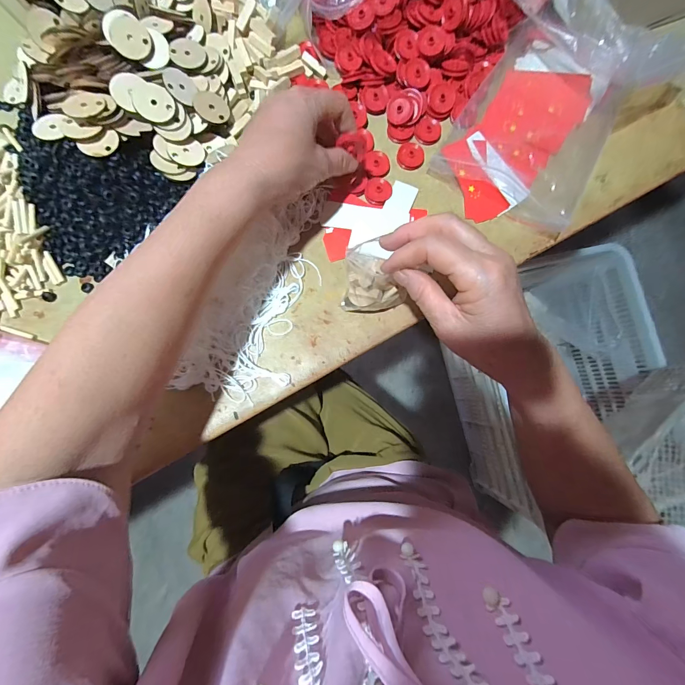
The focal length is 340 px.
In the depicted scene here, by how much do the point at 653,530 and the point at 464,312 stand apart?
0.260m

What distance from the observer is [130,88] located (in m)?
0.317

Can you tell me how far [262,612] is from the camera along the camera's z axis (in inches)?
9.00

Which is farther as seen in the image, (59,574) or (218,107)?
(218,107)

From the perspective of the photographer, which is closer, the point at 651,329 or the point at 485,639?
the point at 485,639

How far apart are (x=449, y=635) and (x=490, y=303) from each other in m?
0.212

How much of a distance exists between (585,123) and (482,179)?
136 mm

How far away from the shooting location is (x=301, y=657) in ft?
0.672

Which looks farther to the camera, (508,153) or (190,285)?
(508,153)

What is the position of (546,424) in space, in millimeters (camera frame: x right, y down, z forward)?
(158, 63, 265)

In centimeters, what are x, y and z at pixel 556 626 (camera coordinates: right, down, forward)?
(13.1, 17.4, 21.0)

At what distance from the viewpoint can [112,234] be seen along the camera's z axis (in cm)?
32.5

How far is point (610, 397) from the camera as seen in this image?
994 millimetres

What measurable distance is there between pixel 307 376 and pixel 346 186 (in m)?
0.206

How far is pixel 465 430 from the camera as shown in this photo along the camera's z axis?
1.089 m

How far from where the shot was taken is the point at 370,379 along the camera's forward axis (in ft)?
3.691

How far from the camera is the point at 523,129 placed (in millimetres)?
383

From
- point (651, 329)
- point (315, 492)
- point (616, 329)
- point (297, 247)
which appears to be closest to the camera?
point (297, 247)

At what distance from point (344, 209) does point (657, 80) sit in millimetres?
315

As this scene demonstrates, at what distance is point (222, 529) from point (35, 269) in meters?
0.352

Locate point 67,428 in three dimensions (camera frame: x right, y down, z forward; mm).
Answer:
(-147, 46, 183)

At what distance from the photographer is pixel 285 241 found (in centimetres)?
33.8

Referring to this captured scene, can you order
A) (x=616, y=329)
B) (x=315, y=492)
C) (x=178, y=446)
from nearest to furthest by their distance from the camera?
1. (x=178, y=446)
2. (x=315, y=492)
3. (x=616, y=329)
